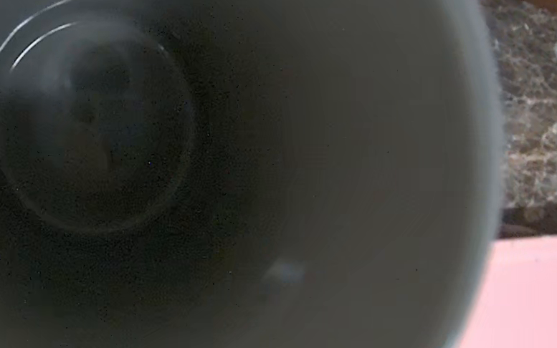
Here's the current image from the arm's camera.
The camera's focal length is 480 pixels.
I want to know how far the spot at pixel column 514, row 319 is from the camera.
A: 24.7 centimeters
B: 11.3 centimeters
A
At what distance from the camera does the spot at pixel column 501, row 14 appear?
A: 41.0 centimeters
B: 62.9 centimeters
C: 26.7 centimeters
C
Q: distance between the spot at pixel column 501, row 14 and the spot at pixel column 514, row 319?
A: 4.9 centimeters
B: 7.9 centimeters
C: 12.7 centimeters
C
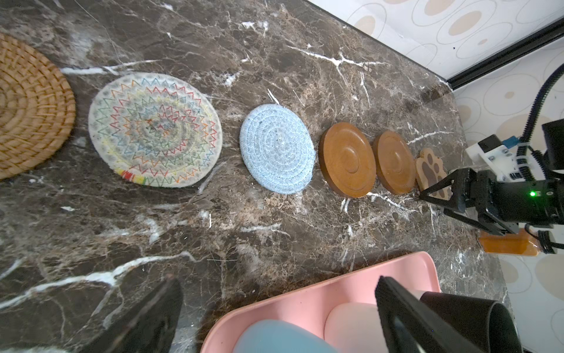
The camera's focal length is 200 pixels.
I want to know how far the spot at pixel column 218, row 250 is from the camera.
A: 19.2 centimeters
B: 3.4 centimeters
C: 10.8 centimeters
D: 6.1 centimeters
A
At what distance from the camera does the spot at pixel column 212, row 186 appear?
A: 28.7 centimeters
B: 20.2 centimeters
B
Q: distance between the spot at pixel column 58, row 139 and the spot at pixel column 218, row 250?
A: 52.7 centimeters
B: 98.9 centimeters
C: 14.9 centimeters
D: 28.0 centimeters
C
